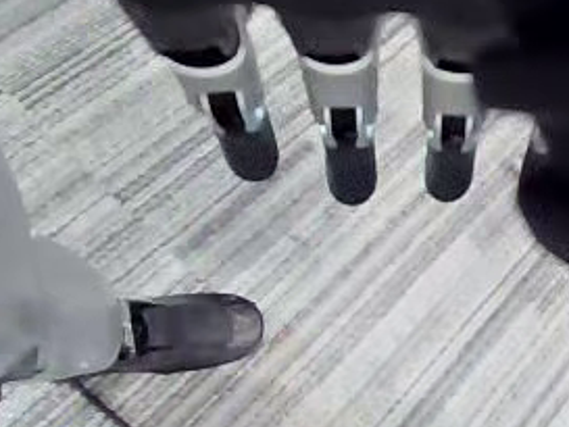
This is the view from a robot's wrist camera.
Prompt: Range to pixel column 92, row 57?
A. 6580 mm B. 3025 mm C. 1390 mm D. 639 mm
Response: D

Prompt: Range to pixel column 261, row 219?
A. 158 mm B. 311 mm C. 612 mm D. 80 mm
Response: C

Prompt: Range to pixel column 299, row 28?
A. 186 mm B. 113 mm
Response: B

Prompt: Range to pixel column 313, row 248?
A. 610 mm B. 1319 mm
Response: A

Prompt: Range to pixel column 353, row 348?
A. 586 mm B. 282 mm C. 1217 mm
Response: A

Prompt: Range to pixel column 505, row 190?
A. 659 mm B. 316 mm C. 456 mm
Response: A

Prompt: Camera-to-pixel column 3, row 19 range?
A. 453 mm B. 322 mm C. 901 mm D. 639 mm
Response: D

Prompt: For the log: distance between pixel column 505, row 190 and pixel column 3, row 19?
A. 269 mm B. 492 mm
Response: B

